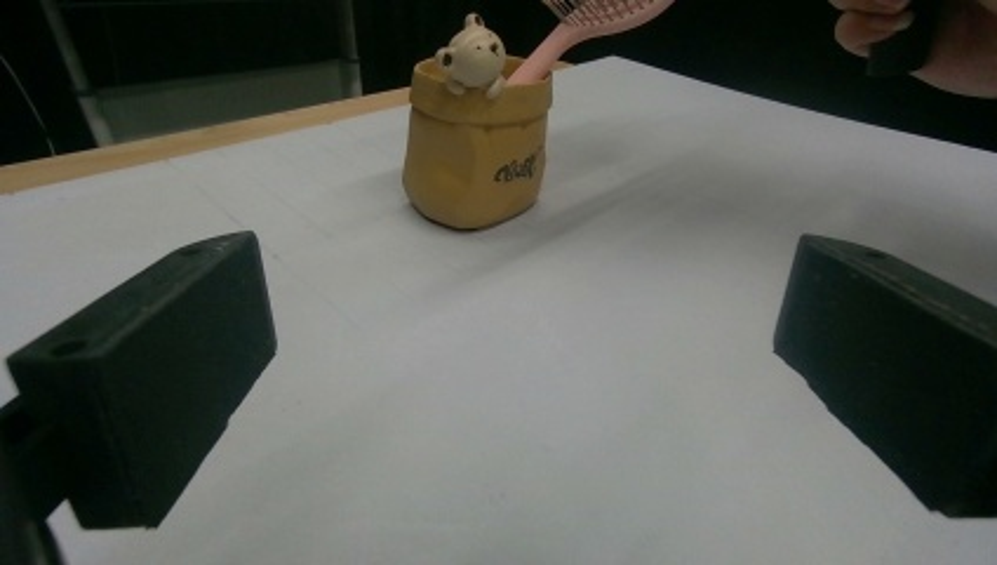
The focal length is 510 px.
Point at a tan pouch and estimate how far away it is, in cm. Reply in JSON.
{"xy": [476, 156], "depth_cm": 26.0}
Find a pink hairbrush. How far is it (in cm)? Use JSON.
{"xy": [579, 29], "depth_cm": 27.7}
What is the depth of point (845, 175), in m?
0.390
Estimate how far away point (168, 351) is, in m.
0.061
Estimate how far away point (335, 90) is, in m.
1.763
